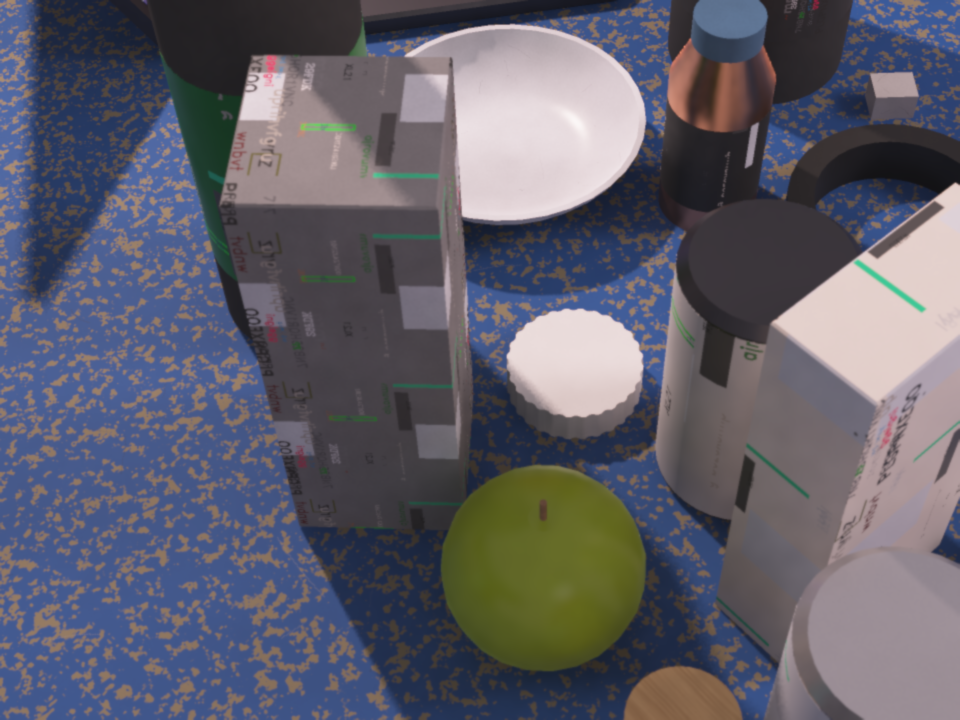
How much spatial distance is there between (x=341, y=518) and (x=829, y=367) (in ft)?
0.77

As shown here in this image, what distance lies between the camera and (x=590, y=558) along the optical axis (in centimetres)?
50.6

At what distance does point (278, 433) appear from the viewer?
538 mm

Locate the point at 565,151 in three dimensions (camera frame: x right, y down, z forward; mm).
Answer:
(41, -100, 708)

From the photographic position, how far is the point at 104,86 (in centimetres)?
75.3

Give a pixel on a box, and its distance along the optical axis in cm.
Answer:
[851,423], 42.3 cm

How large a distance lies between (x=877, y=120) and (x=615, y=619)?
0.33 meters

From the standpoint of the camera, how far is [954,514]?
0.58m

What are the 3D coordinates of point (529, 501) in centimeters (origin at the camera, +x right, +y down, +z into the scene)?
(1.7, 4.9, 51.5)

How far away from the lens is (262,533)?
1.935 feet

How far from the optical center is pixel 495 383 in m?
0.63

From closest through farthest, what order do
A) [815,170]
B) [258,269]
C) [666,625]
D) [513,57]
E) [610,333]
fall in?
1. [258,269]
2. [666,625]
3. [610,333]
4. [815,170]
5. [513,57]

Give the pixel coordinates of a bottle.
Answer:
[716,112]

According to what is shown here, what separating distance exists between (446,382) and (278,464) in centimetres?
12.9

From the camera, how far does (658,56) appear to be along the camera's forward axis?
0.75m

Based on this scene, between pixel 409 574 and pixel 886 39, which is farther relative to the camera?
pixel 886 39

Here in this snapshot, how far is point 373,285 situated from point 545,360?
163 mm

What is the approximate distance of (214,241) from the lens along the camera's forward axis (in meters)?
0.61

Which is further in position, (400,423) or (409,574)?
(409,574)
